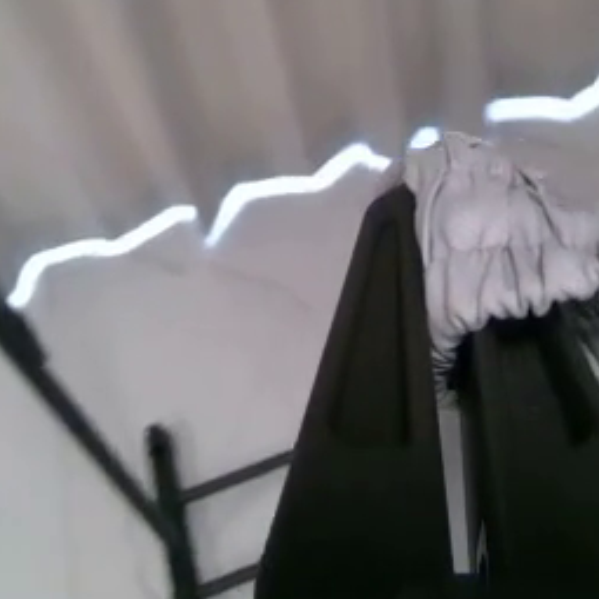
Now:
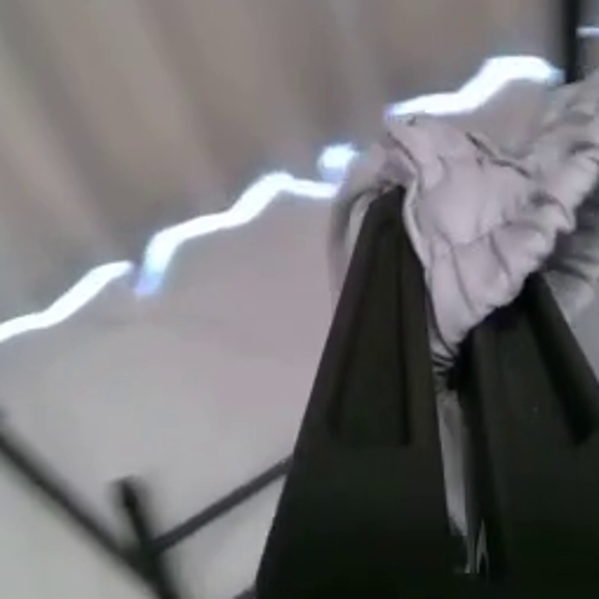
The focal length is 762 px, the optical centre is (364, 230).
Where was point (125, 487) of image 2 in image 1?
[154, 434]
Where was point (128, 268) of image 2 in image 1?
[197, 214]
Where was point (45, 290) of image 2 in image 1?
[119, 219]
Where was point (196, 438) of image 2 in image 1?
[232, 399]
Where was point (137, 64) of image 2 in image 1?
[246, 16]
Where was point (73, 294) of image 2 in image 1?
[144, 229]
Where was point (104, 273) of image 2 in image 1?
[175, 214]
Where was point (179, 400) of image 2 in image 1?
[223, 358]
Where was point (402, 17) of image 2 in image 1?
[523, 14]
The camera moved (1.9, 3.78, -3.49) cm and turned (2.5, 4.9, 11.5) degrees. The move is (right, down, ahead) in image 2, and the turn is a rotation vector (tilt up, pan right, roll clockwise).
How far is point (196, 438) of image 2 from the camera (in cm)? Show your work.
Match in image 1: (232, 399)
Lens distortion: small
Corrected for the turn = (232, 399) rotated by (-2.5, -4.9, -11.5) degrees = (203, 468)
Parallax in y = 468 − 438 = 30 px
Pixels from centre = 468 − 230 = 238 px
Depth = (focal length × move down − pixels from centre × move ahead) ÷ parallax = (762 × 3.78 − 238 × (-3.49)) ÷ 30 = (2880.36 − (-830.62)) ÷ 30 = 3710.98 ÷ 30 = 123.7 cm
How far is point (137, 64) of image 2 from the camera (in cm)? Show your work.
Match in image 1: (246, 16)
Lens distortion: small
Corrected for the turn = (246, 16) rotated by (-2.5, -4.9, -11.5) degrees = (143, 82)
Parallax in y = 82 − 64 = 18 px
Pixels from centre = 82 − 230 = -148 px
Depth = (focal length × move down − pixels from centre × move ahead) ÷ parallax = (762 × 3.78 − (-148) × (-3.49)) ÷ 18 = (2880.36 − 516.52) ÷ 18 = 2363.84 ÷ 18 = 131.3 cm
